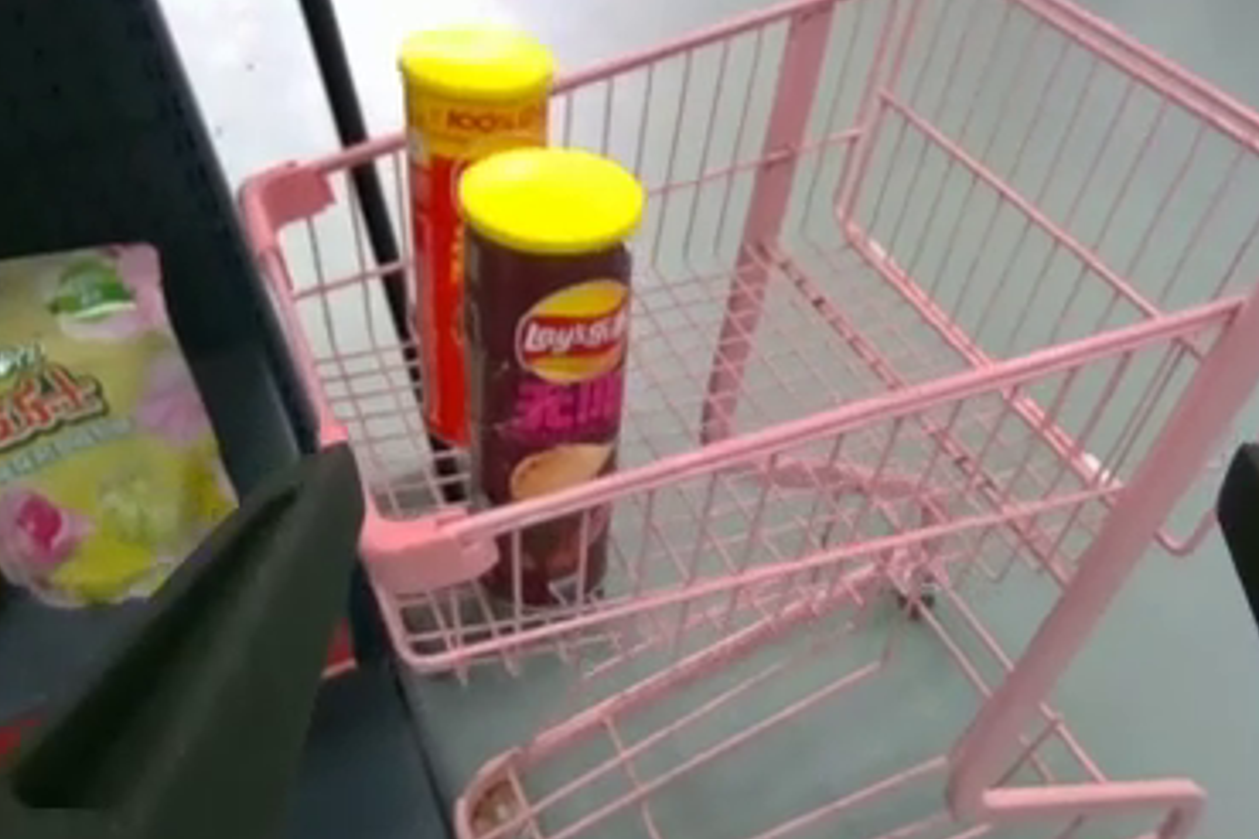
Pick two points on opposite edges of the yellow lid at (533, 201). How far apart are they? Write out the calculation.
True span ~ 6.8 cm
Opposite edges: (462, 201), (643, 201)
Span in pixels = 643 - 462 = 181 px
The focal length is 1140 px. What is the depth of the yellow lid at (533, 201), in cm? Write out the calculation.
Depth = focal length * true span / span in pixels = 1140 * 6.8 / 181 = 42.8 cm
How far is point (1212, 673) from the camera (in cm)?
124.6
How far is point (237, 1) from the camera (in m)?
2.162
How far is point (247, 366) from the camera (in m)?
0.849
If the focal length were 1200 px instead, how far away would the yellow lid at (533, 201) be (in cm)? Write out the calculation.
Depth = focal length * true span / span in pixels = 1200 * 6.8 / 181 = 45.1 cm
